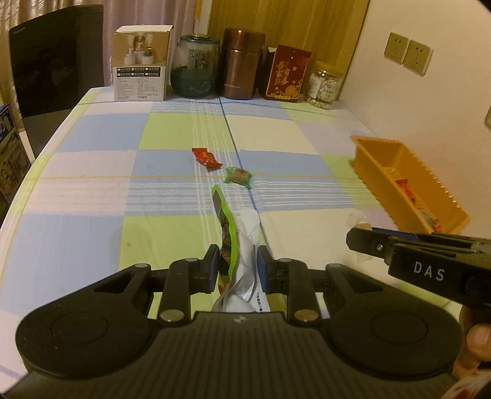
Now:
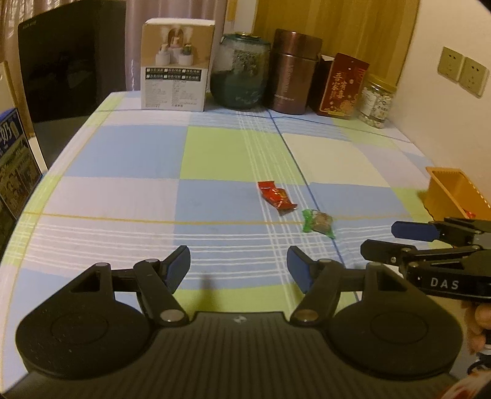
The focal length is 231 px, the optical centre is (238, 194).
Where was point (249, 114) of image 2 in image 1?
[202, 101]
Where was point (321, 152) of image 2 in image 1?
[257, 128]
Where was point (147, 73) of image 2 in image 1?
[118, 72]
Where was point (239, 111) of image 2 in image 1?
[193, 99]
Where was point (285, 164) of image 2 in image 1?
[222, 137]
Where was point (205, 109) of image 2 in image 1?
[165, 99]
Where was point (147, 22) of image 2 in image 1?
[117, 31]
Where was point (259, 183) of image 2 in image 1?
[193, 149]
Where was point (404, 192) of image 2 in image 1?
[334, 159]
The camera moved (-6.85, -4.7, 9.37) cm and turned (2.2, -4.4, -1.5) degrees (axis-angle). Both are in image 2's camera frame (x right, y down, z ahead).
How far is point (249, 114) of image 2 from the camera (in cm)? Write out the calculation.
Match in image 1: (202, 101)
Lens distortion: too large to triangulate
Depth by eye: about 47.3 cm
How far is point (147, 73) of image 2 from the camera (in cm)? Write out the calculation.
Match in image 1: (118, 72)
Lens distortion: too large to triangulate
Depth by eye: about 37.4 cm
